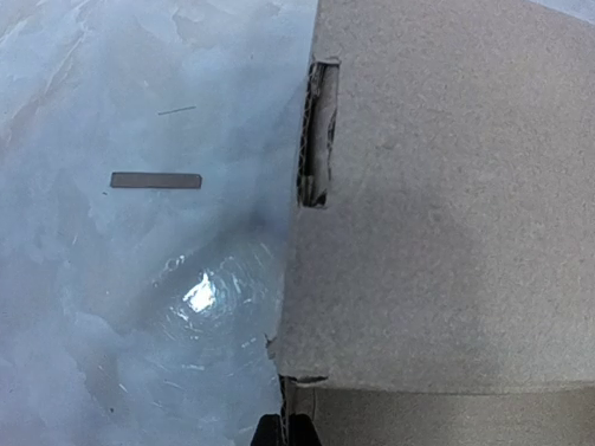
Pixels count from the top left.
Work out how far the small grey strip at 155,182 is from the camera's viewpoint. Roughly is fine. About 125mm.
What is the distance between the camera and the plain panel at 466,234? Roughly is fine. It's about 72mm away.
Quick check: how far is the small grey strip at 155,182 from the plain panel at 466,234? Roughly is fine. Estimated: 93mm.
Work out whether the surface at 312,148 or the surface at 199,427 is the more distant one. The surface at 199,427 is deeper.
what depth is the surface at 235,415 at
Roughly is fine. 114mm from the camera.
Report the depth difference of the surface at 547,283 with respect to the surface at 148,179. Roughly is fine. Close to -54mm.
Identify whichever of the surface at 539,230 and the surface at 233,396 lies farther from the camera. The surface at 233,396.
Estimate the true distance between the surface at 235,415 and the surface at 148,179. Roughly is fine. I get 78mm.
